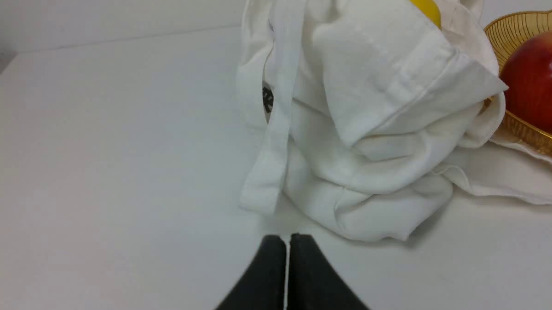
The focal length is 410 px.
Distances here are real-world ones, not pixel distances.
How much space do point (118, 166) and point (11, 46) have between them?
0.998 ft

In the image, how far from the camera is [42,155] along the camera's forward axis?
37.0 centimetres

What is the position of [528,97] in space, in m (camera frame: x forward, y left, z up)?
(0.297, -0.180, 0.041)

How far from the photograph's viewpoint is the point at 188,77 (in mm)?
452

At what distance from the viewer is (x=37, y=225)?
1.013ft

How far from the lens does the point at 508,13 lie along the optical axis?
0.520 meters

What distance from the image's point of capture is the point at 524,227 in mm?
269

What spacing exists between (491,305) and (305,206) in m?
0.121

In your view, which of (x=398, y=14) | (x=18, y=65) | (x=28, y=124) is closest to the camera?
(x=398, y=14)

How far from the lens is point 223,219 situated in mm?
297

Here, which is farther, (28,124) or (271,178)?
(28,124)

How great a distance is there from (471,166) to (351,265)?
0.128 metres

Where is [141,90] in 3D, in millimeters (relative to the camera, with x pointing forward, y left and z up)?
(441, 141, 68)

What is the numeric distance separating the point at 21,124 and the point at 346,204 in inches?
13.30

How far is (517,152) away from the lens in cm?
31.6

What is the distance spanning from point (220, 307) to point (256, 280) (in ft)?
0.039

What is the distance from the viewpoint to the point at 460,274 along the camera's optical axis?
9.83 inches

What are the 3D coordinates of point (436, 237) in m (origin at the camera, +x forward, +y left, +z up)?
(0.269, -0.104, -0.054)

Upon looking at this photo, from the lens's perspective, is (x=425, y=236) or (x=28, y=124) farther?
(x=28, y=124)

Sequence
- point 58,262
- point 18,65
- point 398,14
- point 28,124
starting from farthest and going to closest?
point 18,65, point 28,124, point 58,262, point 398,14

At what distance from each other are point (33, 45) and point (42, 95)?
123mm

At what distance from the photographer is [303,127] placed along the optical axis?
0.801ft

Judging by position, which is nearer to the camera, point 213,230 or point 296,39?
point 296,39
